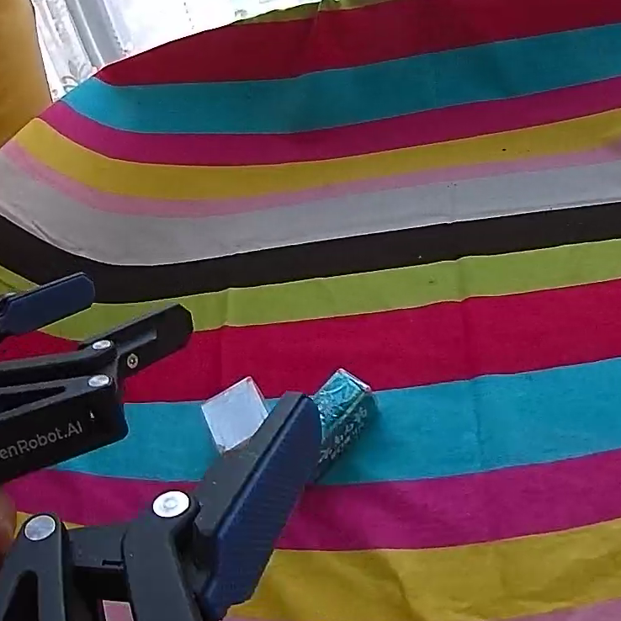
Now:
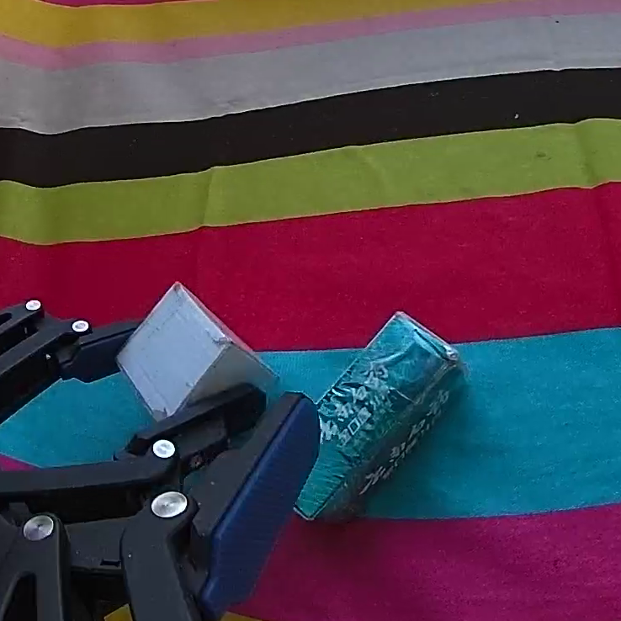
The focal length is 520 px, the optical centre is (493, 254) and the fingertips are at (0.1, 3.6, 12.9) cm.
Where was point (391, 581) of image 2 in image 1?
[333, 519]
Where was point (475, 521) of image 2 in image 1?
[380, 483]
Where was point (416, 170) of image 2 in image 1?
[356, 292]
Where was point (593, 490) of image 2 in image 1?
[449, 467]
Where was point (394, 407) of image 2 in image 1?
[337, 415]
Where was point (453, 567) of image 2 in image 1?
[368, 509]
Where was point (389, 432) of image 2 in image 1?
[333, 428]
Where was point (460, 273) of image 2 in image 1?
[378, 352]
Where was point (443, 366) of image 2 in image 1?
[363, 394]
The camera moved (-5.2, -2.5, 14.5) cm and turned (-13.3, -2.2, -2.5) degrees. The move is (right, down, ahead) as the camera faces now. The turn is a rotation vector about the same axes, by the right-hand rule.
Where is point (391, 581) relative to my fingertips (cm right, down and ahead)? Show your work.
Match in image 1: (333, 519)
Lens distortion: significant, but it mostly cancels in the depth
Corrected for the turn = (333, 519) rotated by (13.3, 2.2, 2.5) degrees = (359, 373)
Parallax in y = 373 − 581 = -208 px
Pixels from centre = 373 − 254 = 119 px
Depth = (focal length × move down − pixels from centre × move ahead) / parallax = (520 × (-2.5) − 119 × 14.5) / (-208) = (-1300 − 1725.5) / (-208) = -3025.5 / (-208) = 14.5 cm
Right of the camera ≈ -3.4 cm
Down from the camera ≈ 10.8 cm
From the fingertips = (right, down, depth) − fingertips = (-3.4, 10.8, 14.5) − (0.1, 3.6, 12.9) = (-3.5, 7.2, 1.6) cm
Would closing now pinch that exact spot? no
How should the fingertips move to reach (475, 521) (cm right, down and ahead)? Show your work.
Match in image 1: (380, 483)
Lens distortion: significant, but it mostly cancels in the depth
Corrected for the turn = (380, 483) rotated by (13.3, 2.2, 2.5) degrees = (401, 345)
Parallax in y = 345 − 521 = -176 px
Pixels from centre = 345 − 254 = 91 px
Depth = (focal length × move down − pixels from centre × move ahead) / parallax = (520 × (-2.5) − 91 × 14.5) / (-176) = (-1300 − 1319.5) / (-176) = -2619.5 / (-176) = 14.9 cm
Right of the camera ≈ -0.6 cm
Down from the camera ≈ 8.4 cm
From the fingertips = (right, down, depth) − fingertips = (-0.6, 8.4, 14.9) − (0.1, 3.6, 12.9) = (-0.7, 4.8, 2.0) cm
Would closing now pinch that exact spot? no
